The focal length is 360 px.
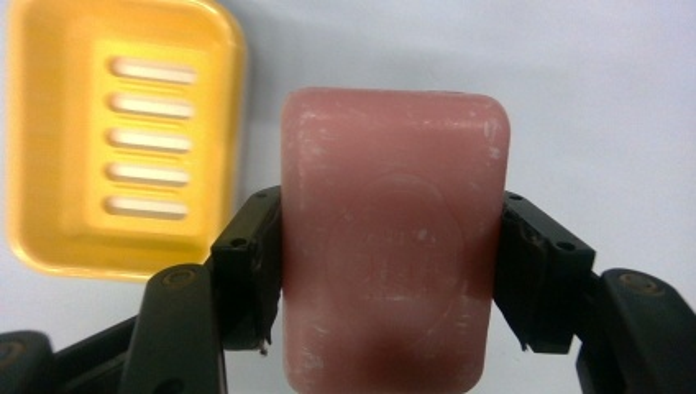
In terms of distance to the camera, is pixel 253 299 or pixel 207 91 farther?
pixel 207 91

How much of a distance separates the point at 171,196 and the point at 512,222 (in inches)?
6.48

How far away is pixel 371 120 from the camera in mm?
73

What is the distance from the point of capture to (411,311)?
0.265 ft

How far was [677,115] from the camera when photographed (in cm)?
21.9

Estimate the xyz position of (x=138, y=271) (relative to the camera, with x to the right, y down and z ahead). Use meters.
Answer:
(-0.096, 0.035, 0.163)

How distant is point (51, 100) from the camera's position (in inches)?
6.37

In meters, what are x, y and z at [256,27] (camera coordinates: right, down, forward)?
(-0.048, -0.090, 0.188)

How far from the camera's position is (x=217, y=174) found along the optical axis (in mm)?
162

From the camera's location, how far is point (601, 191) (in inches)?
8.70

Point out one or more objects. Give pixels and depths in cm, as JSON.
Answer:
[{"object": "pink soap bar", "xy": [394, 238], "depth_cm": 8.0}]

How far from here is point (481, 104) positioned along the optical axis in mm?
78

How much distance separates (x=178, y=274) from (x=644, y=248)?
0.28 m

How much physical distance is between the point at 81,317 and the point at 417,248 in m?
0.21

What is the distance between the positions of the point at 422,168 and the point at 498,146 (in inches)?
0.68

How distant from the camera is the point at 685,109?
21.9 centimetres

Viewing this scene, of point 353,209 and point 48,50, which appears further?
point 48,50

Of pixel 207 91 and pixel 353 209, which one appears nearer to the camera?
pixel 353 209
